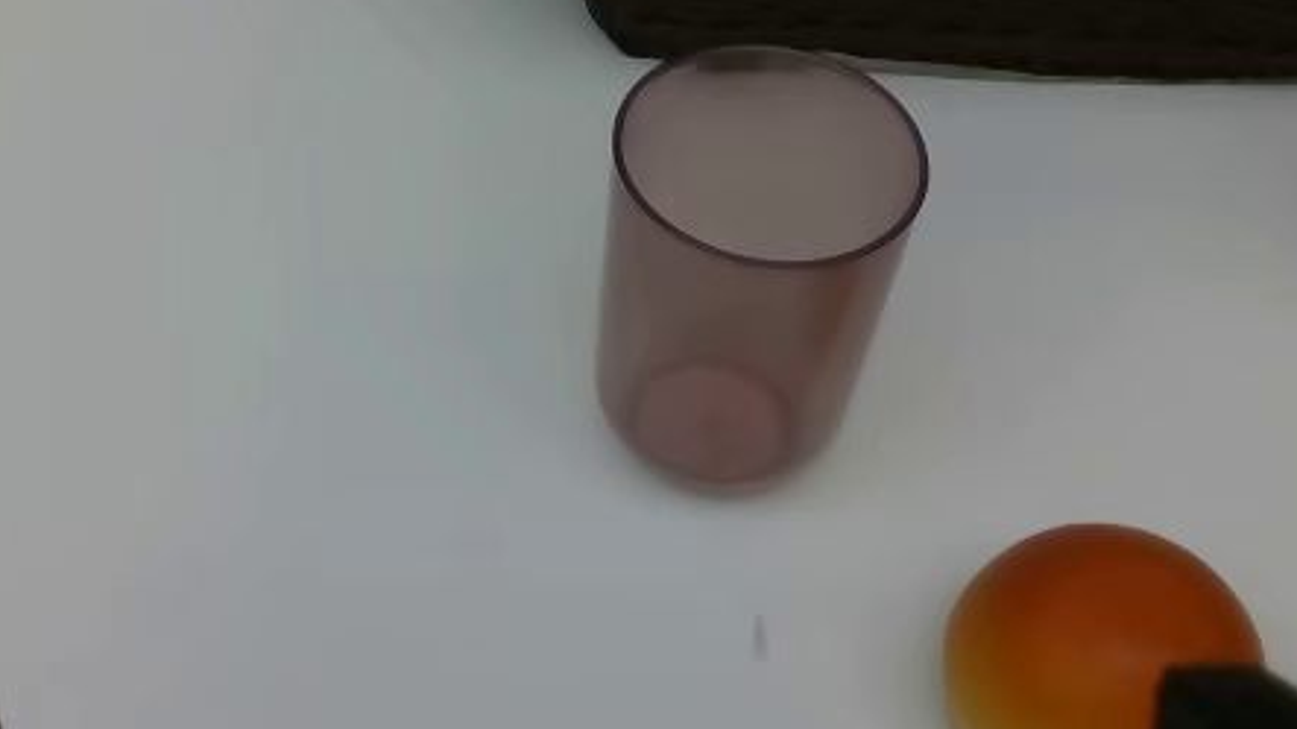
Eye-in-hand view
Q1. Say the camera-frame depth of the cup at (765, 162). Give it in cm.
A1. Approximately 43.5cm.

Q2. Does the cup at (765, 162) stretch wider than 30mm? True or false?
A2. true

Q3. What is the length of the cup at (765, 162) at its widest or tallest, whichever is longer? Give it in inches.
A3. Best guess, 4.3in.

